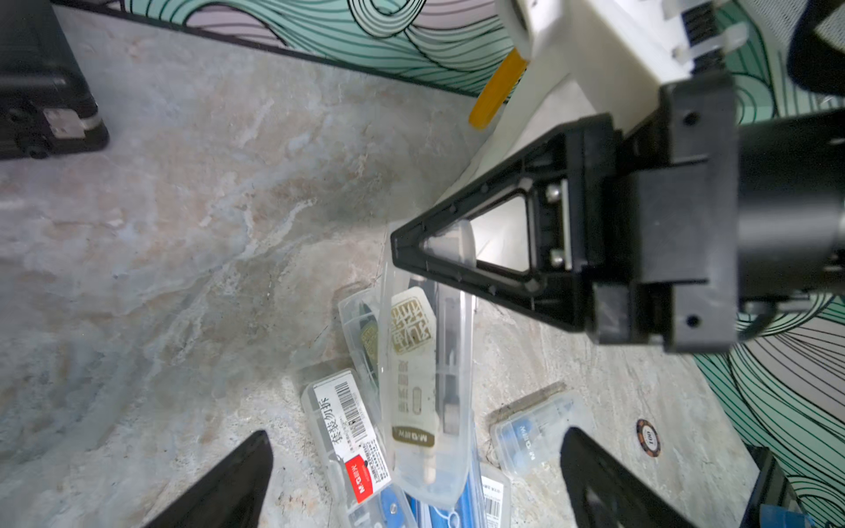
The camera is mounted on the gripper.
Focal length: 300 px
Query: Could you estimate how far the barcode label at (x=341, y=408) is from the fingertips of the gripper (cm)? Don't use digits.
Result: fourteen centimetres
